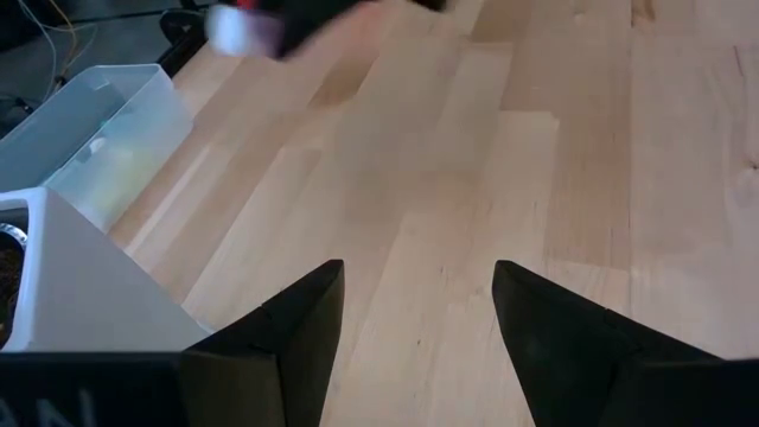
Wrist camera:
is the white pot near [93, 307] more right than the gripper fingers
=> Nope.
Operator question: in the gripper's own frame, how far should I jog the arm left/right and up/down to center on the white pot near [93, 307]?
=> It's 11.8 cm left and 2.5 cm down.
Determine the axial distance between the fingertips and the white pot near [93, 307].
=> 2.5 cm from the fingertips.
